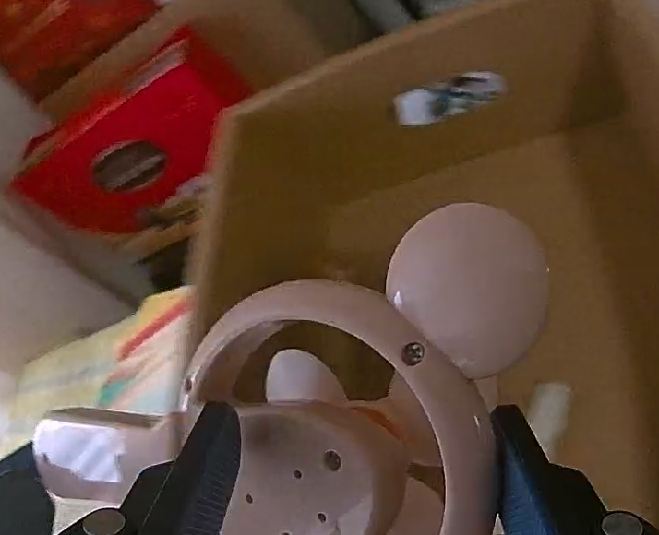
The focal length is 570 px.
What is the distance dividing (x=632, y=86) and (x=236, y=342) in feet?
0.873

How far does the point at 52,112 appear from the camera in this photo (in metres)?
0.699

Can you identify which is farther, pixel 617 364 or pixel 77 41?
pixel 77 41

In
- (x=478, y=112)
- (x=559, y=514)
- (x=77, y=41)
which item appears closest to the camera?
(x=559, y=514)

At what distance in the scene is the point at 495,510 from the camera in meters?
0.101

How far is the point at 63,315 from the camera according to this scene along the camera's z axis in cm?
66.6

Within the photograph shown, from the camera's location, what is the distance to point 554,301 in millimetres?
283

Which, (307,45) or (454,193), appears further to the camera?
(307,45)

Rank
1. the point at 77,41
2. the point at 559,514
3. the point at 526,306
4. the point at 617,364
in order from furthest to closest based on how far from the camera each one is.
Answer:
the point at 77,41
the point at 617,364
the point at 526,306
the point at 559,514

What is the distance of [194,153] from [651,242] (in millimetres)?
533

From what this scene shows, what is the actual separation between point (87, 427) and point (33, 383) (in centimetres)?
46.0

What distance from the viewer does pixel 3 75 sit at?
649 millimetres

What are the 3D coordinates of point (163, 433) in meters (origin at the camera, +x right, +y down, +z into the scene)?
(-0.042, 0.042, 0.135)

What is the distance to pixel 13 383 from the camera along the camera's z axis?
56.1 cm

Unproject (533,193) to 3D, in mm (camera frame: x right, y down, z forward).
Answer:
(122, -45, 322)

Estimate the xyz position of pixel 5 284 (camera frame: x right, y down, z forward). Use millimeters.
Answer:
(-389, 20, 603)

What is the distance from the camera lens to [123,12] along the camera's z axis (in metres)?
0.613

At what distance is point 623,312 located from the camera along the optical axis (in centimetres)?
25.8

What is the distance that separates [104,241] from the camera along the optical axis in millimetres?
789

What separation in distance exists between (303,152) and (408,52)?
9.8 centimetres

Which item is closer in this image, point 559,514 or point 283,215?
point 559,514

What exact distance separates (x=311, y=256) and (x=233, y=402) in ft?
0.730

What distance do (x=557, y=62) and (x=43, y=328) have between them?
624 millimetres
